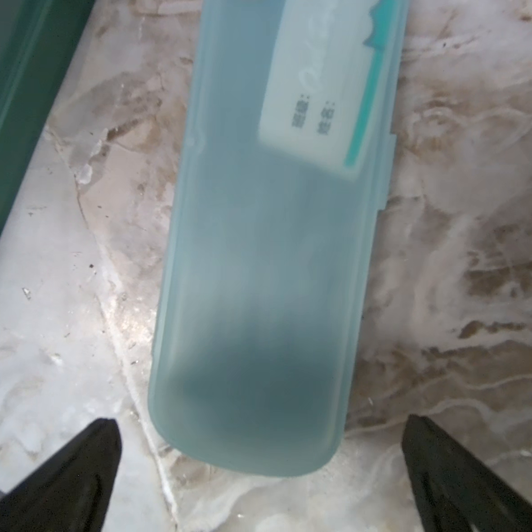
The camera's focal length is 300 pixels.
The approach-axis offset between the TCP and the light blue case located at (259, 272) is four centimetres.
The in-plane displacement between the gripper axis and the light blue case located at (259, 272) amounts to zero centimetres to the left and three centimetres up.
